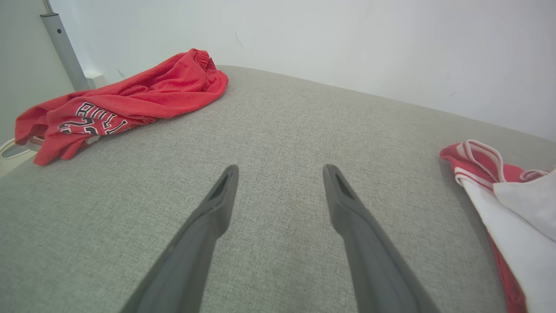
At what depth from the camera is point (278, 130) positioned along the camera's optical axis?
260mm

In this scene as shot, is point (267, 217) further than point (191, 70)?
No

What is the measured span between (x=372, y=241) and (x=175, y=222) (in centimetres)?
15.4

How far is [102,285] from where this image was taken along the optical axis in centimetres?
13.7

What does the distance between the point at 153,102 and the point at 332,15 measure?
0.460 meters

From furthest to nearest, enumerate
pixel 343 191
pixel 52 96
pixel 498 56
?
1. pixel 52 96
2. pixel 498 56
3. pixel 343 191

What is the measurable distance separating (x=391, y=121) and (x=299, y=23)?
0.372 metres

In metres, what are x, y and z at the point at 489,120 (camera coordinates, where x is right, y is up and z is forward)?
(0.549, 0.116, 0.526)

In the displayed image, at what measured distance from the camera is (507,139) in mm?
317

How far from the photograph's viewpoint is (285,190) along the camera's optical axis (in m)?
0.196

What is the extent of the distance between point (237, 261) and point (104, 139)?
0.215 meters

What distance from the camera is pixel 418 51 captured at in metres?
0.486

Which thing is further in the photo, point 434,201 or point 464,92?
point 464,92

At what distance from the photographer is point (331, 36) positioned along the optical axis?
513mm

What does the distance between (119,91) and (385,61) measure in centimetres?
55.4

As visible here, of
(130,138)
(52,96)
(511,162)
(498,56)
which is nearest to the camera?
(130,138)

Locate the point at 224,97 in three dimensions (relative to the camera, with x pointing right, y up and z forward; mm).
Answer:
(-82, 103, 319)

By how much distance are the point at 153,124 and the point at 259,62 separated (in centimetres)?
42.2

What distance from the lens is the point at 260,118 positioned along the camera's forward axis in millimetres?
277

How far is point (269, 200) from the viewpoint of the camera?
7.36 inches

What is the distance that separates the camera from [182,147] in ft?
0.750

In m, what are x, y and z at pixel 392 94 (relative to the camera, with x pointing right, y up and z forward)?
(0.303, 0.186, 0.553)

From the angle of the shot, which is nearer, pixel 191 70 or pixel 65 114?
pixel 65 114
